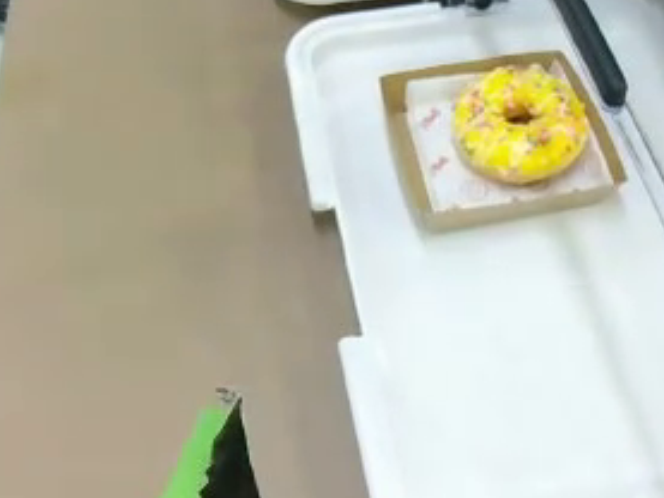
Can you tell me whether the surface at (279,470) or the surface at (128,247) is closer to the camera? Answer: the surface at (279,470)
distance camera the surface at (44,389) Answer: It's about 0.533 metres away.
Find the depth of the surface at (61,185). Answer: Maybe 0.623 metres.
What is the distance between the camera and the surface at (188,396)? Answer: I'd estimate 0.525 metres.
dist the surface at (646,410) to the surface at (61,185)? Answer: Around 0.431 metres.
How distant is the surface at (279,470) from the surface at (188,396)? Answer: Just about 0.075 metres.
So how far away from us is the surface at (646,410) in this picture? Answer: Around 0.487 metres.
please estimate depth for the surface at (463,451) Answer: It's 0.482 metres away.
